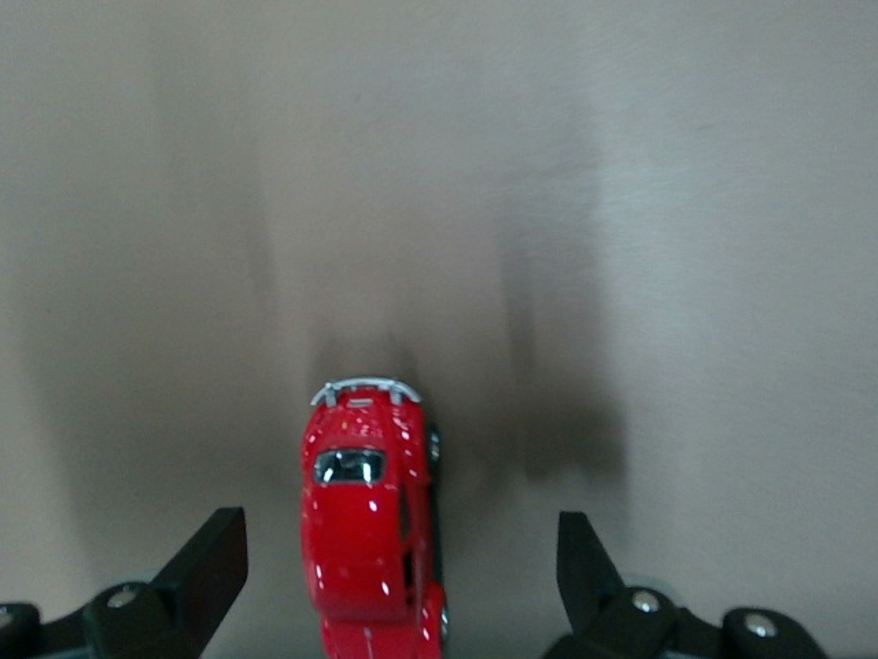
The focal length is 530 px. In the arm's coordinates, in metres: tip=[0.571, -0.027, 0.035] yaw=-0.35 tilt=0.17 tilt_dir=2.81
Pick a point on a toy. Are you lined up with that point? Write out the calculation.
Toy: pixel (364, 527)
Spot straight below the gripper: (407, 525)
Gap right in the image ≈ -0.011 m
Gap up in the image ≈ 0.003 m
Image right, in the arm's axes = (cos(yaw), sin(yaw)) = (cos(-0.35), sin(-0.35)) = (0.939, -0.343)
Image up, in the arm's axes = (-sin(yaw), cos(yaw)) = (0.343, 0.939)
Move = gap right · image right + gap up · image up = -0.011 · (0.939, -0.343) + 0.003 · (0.343, 0.939) = (-0.009, 0.007) m
Target = tip + move = (0.571, -0.027) + (-0.009, 0.007) = (0.562, -0.020) m
Length of the move = √((-0.009)² + 0.007²) = 0.011 m
Lined up (within 0.02 m)? 0.011 < 0.02, so yes
